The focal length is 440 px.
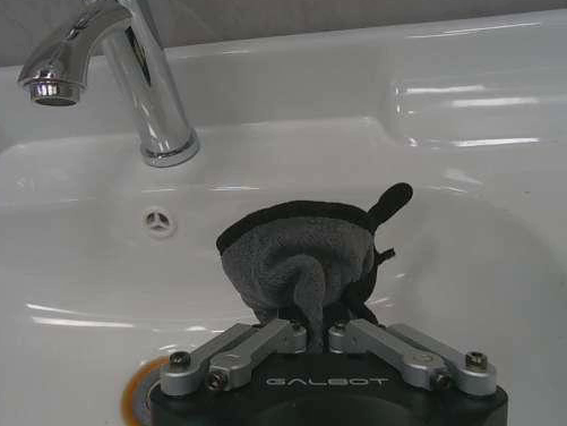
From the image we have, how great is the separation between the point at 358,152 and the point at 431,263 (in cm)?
10.6

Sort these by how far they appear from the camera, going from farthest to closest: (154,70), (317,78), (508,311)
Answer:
(317,78)
(154,70)
(508,311)

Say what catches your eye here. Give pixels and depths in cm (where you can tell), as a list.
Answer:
- dark grey towel (298, 261)
- chrome tap (120, 41): 30.3 cm

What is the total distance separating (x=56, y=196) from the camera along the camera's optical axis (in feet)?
1.188

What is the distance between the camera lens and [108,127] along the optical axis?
0.410 m

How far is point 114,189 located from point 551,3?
384 mm

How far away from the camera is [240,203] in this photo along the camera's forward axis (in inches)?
13.38

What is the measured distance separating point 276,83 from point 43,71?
19.8 centimetres

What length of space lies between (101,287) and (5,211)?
0.099 metres

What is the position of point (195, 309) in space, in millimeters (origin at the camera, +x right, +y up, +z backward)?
(-76, -83, -380)

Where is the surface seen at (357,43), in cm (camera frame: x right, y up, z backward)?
(5.9, 13.7, -35.3)

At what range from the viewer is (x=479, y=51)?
13.46 inches

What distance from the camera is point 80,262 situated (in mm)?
371

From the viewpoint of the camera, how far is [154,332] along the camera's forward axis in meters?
0.382

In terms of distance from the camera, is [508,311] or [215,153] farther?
[215,153]

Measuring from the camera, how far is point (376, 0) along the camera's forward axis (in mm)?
357

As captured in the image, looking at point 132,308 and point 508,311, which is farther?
point 132,308

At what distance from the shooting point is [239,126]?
40.0 centimetres
